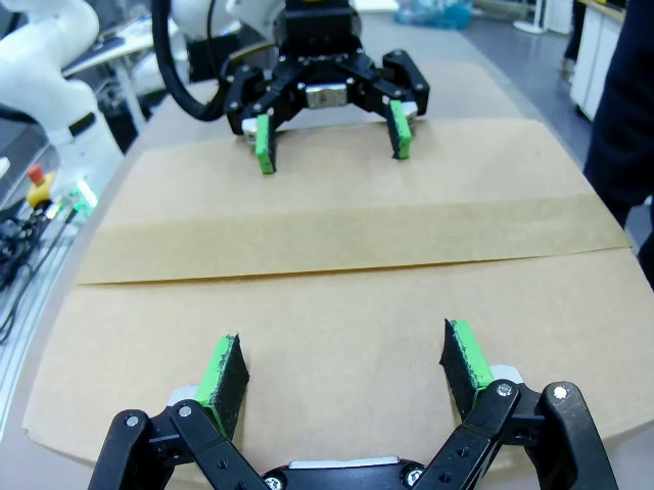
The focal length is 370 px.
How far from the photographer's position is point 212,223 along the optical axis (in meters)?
0.211

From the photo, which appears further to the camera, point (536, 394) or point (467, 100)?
point (467, 100)

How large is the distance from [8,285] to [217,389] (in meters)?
0.699

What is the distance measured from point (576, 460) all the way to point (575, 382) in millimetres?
78

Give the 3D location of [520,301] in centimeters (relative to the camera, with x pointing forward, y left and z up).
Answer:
(15.6, -9.0, -2.3)

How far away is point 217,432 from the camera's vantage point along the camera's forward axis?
87mm

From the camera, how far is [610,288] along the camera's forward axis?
0.152m

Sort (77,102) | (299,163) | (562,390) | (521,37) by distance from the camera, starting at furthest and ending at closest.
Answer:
(521,37)
(77,102)
(299,163)
(562,390)

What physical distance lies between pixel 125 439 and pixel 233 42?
4.843 feet

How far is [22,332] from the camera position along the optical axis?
1.469 feet

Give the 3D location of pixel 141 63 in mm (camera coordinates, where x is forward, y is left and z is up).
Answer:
(1416, 859, 874)

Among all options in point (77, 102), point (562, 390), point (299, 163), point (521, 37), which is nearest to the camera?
point (562, 390)

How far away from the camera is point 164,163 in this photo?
0.261 metres

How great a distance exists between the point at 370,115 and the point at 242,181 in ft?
1.033

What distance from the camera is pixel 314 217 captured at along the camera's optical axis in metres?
0.206

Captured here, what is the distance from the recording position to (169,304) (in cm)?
17.4

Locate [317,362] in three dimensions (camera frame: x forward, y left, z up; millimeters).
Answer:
(148, 4, -45)

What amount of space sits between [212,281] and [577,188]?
231 mm

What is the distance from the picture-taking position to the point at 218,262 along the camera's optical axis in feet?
0.624

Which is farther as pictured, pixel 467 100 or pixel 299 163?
pixel 467 100

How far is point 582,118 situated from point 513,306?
2.612 m

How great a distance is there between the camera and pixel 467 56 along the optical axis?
2561 millimetres
